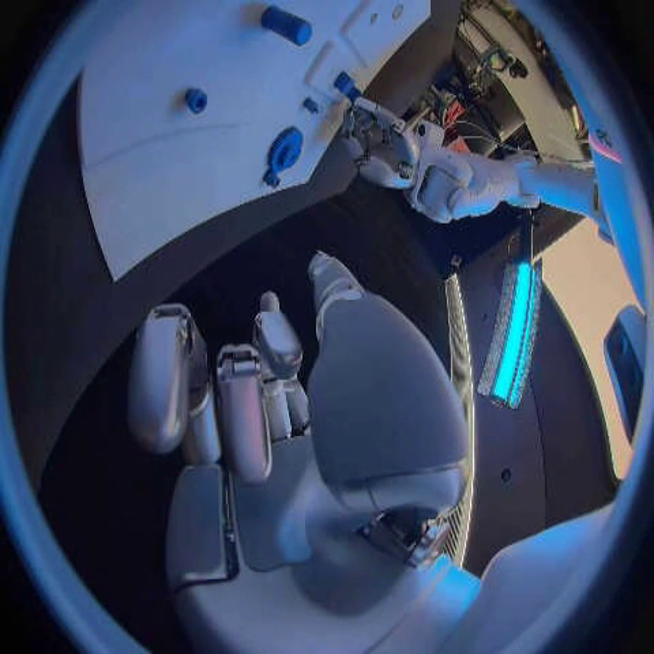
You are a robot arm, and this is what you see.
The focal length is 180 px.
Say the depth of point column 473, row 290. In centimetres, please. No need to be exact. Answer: 182 centimetres
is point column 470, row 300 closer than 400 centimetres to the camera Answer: Yes
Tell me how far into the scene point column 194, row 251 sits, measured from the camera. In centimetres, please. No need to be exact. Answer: 23 centimetres
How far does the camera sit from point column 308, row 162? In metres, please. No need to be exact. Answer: 0.31 metres
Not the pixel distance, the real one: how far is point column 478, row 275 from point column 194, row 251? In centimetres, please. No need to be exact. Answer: 282 centimetres
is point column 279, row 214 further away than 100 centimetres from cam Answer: No
